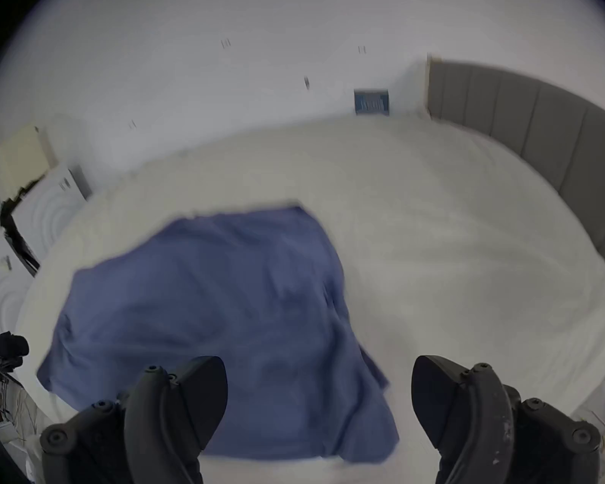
**Question:** So how far is the spot at (449, 159) from the spot at (205, 189), in cm? Round it. Format: JSON
**Answer:** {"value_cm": 61}

**Question:** Taking depth into account, what's the distance between the spot at (343, 208) and the spot at (207, 326), in cm? Round it. Format: JSON
**Answer:** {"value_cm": 27}

**Question:** ok so the spot at (449, 159) and the spot at (451, 194), which one is further away from the camera in this shot
Format: JSON
**Answer:** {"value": "spot at (449, 159)"}

**Question:** I need to know which of the spot at (441, 323) and the spot at (343, 208) is farther from the camera. Format: JSON
**Answer:** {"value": "spot at (343, 208)"}

